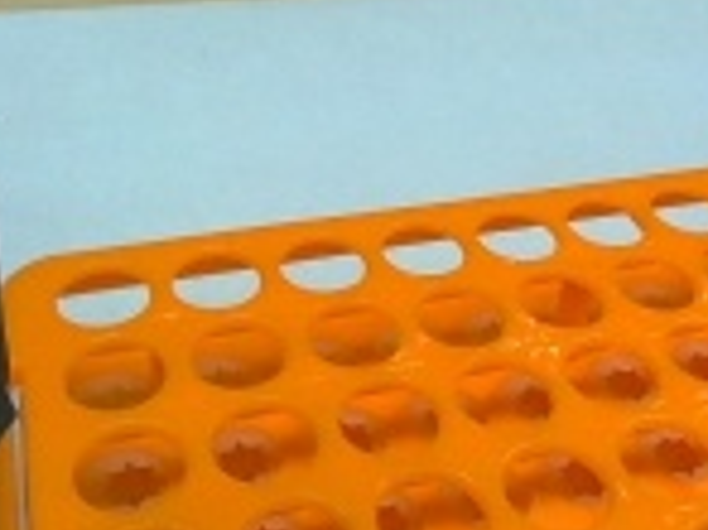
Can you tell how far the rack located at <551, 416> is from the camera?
19.4 cm
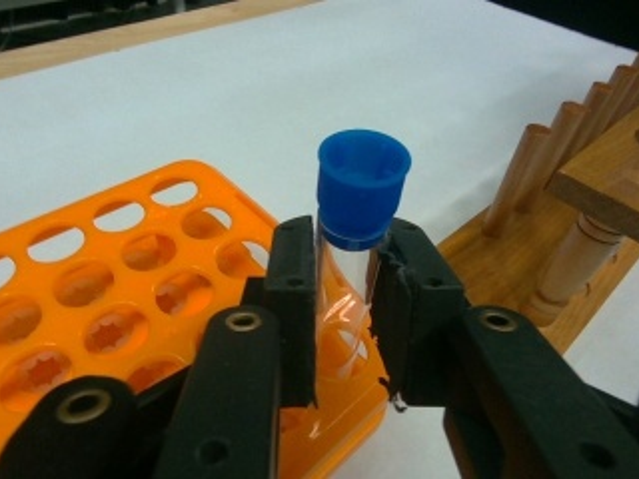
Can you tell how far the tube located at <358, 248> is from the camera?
7.7 cm
